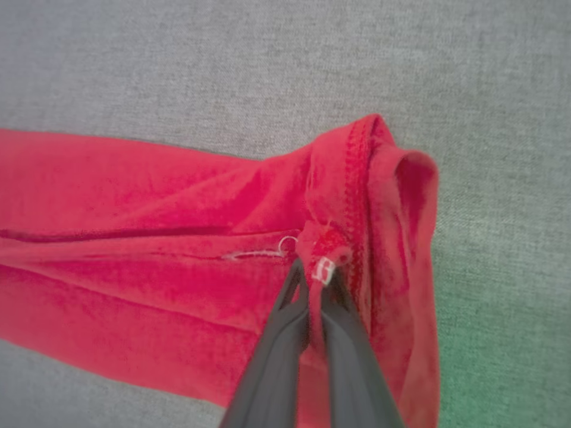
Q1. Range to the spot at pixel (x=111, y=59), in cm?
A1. about 17 cm

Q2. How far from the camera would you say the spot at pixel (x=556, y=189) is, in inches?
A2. about 4 in

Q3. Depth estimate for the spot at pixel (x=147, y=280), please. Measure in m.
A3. about 0.13 m

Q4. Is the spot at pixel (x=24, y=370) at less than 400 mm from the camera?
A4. yes

